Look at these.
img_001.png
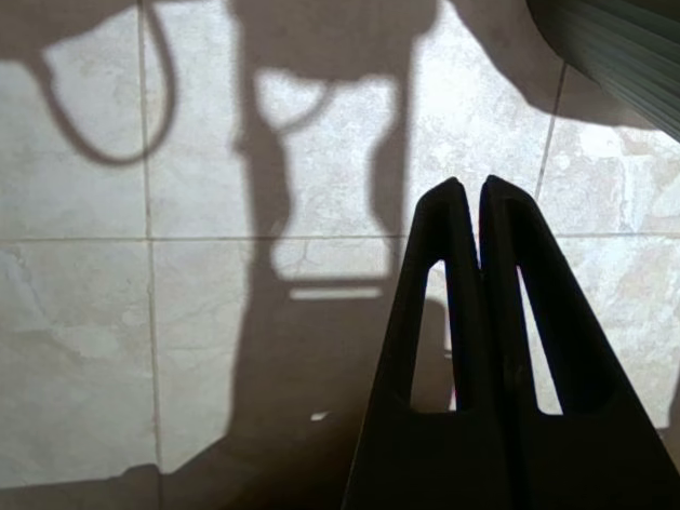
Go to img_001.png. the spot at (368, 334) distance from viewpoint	60.9 cm
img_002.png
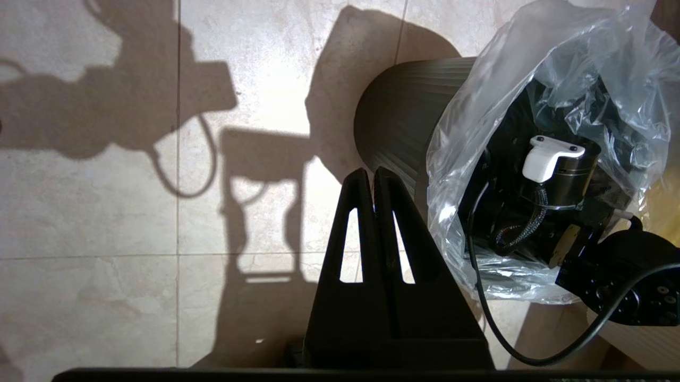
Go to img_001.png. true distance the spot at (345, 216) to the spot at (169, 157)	13.8 cm
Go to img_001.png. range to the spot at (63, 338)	56.1 cm
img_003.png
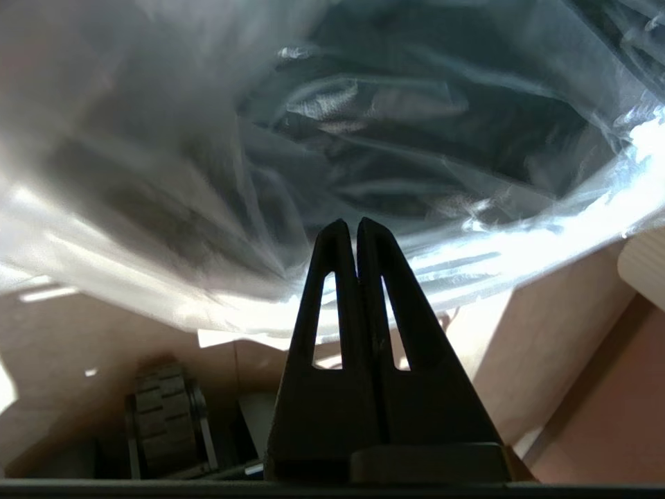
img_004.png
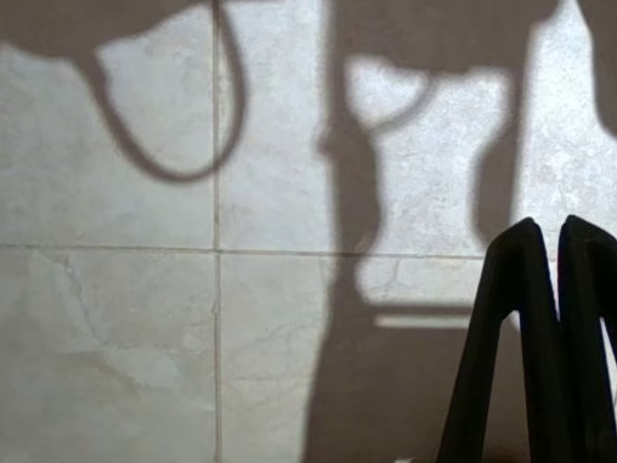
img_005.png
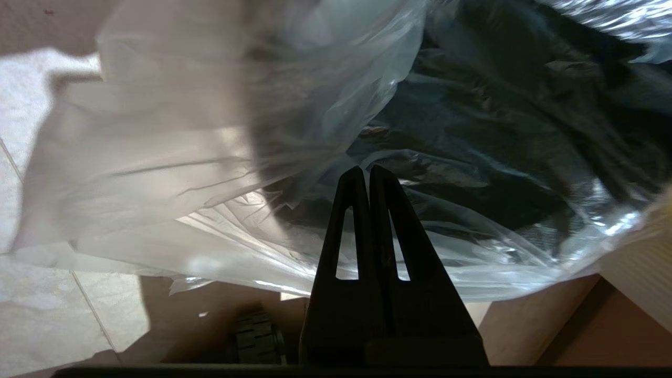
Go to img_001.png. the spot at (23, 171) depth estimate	49.6 cm
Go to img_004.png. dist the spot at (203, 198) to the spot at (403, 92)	14.0 cm
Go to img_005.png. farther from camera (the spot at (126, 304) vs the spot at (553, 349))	the spot at (553, 349)
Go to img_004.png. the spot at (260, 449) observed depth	59.6 cm
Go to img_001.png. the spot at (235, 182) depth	52.6 cm
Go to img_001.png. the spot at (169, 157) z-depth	50.9 cm
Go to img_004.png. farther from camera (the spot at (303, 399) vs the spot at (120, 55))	the spot at (303, 399)
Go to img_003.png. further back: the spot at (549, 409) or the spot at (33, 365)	the spot at (549, 409)
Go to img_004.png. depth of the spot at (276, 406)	58.1 cm
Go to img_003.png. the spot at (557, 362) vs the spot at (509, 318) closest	the spot at (509, 318)
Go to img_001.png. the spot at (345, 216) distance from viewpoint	55.3 cm
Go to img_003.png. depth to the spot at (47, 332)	44.6 cm
